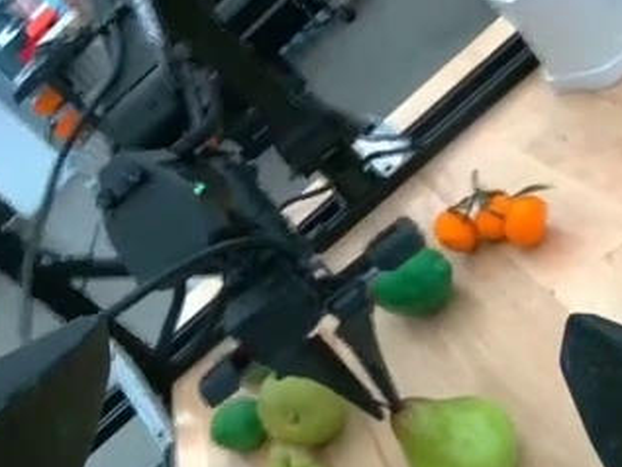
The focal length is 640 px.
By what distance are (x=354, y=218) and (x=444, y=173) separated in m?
0.12

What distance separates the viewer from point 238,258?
38.6 cm

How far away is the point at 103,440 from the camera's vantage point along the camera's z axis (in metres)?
0.85

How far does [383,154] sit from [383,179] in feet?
0.12

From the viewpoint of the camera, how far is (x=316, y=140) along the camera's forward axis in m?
0.74

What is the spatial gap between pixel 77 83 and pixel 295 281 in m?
2.51

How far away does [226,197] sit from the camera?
373mm

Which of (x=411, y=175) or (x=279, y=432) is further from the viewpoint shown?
(x=411, y=175)

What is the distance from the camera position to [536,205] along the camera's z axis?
1.825 ft

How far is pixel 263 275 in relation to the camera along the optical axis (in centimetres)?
38.4

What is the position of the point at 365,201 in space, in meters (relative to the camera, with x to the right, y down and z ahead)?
(0.067, -0.040, 0.791)

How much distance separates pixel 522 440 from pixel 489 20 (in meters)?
2.77

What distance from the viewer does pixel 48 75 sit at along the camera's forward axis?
2.48 m

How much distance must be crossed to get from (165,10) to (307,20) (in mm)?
4043

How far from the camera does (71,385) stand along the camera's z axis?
8.9 centimetres

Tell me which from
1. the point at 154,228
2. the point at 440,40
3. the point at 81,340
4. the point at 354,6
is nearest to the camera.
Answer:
the point at 81,340

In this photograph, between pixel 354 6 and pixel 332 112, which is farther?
pixel 354 6

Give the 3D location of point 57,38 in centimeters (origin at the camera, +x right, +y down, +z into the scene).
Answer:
(-105.9, -81.6, 258.4)

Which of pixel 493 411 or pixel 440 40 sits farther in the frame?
pixel 440 40

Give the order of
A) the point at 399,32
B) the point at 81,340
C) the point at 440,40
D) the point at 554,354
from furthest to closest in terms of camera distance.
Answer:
the point at 399,32, the point at 440,40, the point at 554,354, the point at 81,340

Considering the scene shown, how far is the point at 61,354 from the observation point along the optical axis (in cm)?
8.7

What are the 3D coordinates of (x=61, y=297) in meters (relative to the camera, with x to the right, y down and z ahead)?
(-0.302, 0.077, 0.751)

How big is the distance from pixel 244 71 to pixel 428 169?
257mm
